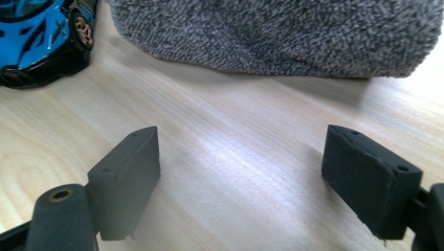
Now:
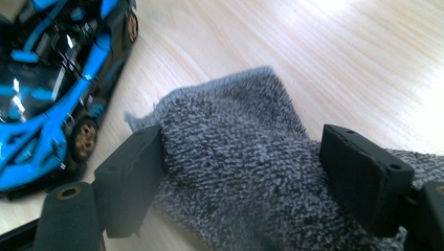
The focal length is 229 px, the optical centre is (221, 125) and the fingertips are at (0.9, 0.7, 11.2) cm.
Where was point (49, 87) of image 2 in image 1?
out of view
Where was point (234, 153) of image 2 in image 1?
out of view
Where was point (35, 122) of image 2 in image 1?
[38, 19]
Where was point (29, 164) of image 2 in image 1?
[42, 44]
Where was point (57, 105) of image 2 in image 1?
[51, 3]
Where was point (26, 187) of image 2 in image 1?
[46, 66]
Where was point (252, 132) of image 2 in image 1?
out of view
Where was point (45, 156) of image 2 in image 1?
[53, 34]
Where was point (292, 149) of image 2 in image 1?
out of view
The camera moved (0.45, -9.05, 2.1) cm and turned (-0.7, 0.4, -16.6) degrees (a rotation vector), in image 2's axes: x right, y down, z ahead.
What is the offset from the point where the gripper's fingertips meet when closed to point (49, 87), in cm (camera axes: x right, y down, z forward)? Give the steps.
Same point in image 1: out of view, so can't triangulate
Estimated depth ≈ 11.4 cm
Right of the camera = (x − centre x) × depth / focal length = (49 − 221) × 11.4 / 229 = -8.6 cm
Down from the camera = (y − centre y) × depth / focal length = (87 − 125) × 11.4 / 229 = -1.9 cm
From the fingertips = (right, down, depth) − fingertips = (-8.6, -1.9, 11.4) − (0.9, 0.7, 11.2) = (-9.5, -2.6, 0.2) cm
Would closing now pinch that exact spot? no
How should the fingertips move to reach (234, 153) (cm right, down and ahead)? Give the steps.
Same point in image 1: out of view, so can't triangulate
Estimated depth ≈ 9.1 cm
Right of the camera = (x − centre x) × depth / focal length = (234 − 221) × 9.1 / 229 = 0.5 cm
Down from the camera = (y − centre y) × depth / focal length = (153 − 125) × 9.1 / 229 = 1.1 cm
From the fingertips = (right, down, depth) − fingertips = (0.5, 1.1, 9.1) − (0.9, 0.7, 11.2) = (-0.4, 0.4, -2.1) cm
Would closing now pinch that exact spot? yes
